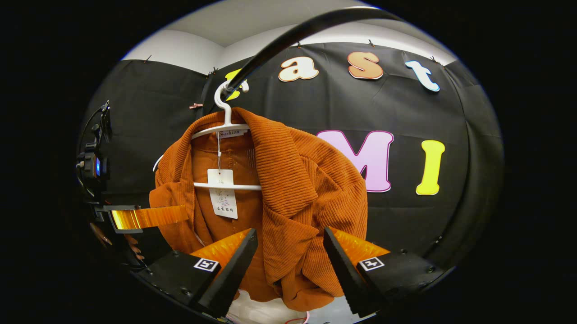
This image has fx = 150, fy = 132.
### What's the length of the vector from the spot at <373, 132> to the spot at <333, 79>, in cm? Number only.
35.6

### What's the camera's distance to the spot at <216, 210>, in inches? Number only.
8.1

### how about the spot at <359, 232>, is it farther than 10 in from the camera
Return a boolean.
False

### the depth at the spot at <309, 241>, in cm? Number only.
16.3

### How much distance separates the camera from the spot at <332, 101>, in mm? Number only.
575

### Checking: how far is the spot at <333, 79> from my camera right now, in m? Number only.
0.571

